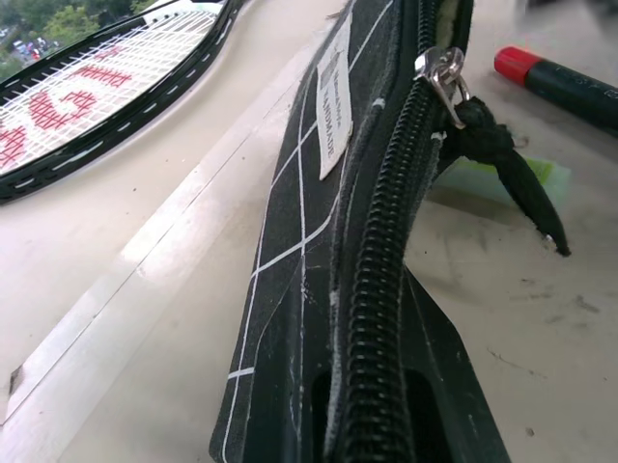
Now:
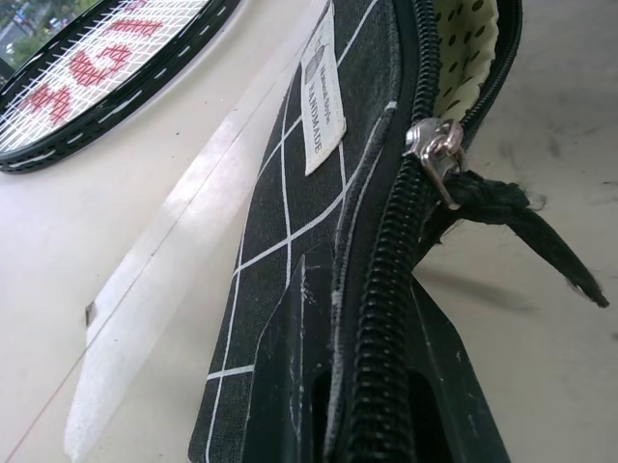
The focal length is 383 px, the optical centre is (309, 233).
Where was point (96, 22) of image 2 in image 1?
[63, 64]
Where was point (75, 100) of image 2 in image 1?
[31, 142]
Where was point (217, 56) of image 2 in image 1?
[183, 115]
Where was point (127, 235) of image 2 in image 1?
[70, 294]
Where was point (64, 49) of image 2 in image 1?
[25, 87]
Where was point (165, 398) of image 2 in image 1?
out of view
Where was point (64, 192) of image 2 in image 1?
[4, 239]
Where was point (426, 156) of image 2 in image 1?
moved
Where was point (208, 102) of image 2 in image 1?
[169, 161]
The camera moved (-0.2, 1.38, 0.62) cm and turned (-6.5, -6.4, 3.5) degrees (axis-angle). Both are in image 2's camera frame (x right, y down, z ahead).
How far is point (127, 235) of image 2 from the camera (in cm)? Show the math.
Match in image 1: (70, 294)
Lens distortion: small
With the camera's turn undone = (70, 294) rotated by (6.5, 6.4, -3.5) degrees = (131, 260)
Shift in y = 260 - 235 = 25 px
Pixels from centre = 260 - 233 = 27 px
Depth = (focal length · move down - pixels from centre · move ahead) / shift = (383 · 1.38 - 27 · 0.62) / 25 = (528.54 - 16.74) / 25 = 511.8 / 25 = 20.5 cm
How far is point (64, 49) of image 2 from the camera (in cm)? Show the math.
Match in image 1: (25, 87)
Lens distortion: too large to triangulate
Depth by eye ≈ 38.8 cm
